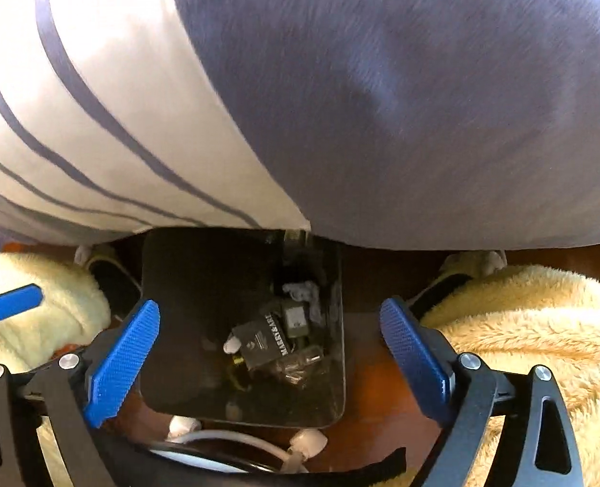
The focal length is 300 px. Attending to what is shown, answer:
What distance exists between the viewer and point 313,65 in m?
0.064

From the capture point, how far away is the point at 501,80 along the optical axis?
0.190 feet

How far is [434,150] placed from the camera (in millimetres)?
89

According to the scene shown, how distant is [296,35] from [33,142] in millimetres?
125

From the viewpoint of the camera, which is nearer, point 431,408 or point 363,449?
point 431,408

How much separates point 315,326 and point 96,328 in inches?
13.25

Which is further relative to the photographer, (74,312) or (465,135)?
(74,312)

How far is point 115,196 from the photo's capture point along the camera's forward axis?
146mm

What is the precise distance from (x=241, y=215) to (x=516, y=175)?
160 millimetres

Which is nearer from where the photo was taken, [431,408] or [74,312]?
[431,408]

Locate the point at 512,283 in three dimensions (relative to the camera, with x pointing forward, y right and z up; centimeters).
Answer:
(22.0, 19.8, -4.0)

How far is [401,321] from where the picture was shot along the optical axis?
0.099m

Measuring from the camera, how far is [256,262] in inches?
18.30

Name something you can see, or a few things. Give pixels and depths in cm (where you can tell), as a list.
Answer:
- black trash bin (182, 290)
- black strap (316, 482)
- dark box (263, 341): 42.8 cm

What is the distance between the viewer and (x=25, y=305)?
5.47 inches

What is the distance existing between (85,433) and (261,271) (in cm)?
42.3

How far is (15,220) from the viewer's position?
17.2 centimetres

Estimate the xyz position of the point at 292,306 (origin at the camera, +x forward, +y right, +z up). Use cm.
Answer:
(44.1, -1.1, -9.5)
